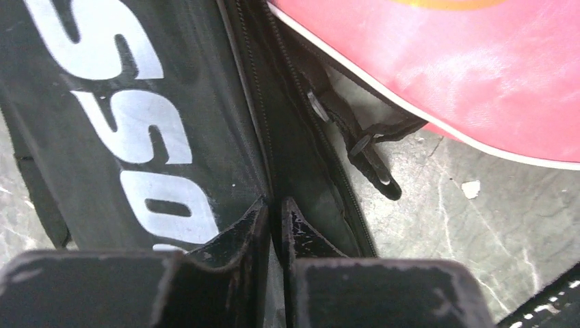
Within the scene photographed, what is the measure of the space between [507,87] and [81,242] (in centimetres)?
25.2

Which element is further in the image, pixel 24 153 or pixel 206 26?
pixel 24 153

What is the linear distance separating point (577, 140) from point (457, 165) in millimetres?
46

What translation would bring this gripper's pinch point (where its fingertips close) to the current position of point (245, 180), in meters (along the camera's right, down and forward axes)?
(-0.016, -0.010, 0.002)

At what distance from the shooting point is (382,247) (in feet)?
0.58

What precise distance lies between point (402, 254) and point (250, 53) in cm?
14.1

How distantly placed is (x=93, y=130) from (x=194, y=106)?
5.9cm

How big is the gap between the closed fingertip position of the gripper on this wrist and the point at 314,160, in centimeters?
2.9

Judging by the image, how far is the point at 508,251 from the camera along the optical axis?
0.536ft

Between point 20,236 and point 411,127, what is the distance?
294 millimetres

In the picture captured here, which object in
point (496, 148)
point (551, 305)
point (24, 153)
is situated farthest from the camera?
point (24, 153)

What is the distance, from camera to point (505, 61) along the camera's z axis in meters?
0.11

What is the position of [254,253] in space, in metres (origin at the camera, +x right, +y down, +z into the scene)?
(-0.010, 0.025, 0.083)

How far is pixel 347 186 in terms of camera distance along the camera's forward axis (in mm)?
163

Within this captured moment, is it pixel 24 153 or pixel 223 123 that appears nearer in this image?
pixel 223 123

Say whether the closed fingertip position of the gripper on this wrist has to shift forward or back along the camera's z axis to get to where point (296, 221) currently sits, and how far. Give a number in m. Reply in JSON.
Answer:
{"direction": "back", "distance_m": 0.045}

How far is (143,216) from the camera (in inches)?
6.64

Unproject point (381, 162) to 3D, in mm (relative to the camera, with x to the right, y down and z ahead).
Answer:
(47, -2, 148)

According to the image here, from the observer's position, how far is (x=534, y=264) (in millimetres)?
163

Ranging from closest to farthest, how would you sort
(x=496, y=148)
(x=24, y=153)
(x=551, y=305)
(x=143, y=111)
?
(x=496, y=148)
(x=143, y=111)
(x=551, y=305)
(x=24, y=153)

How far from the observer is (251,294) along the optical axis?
0.07m

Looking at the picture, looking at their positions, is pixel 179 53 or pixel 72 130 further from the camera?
pixel 72 130

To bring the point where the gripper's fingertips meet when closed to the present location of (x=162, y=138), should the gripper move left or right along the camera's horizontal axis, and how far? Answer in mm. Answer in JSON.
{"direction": "left", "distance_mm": 57}

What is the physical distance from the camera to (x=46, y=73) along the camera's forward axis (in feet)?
0.47

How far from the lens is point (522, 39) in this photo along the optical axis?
0.10 m

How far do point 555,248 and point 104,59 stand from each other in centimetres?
24.8

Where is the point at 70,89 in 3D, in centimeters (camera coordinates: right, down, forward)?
(-10.8, -3.8, 14.4)
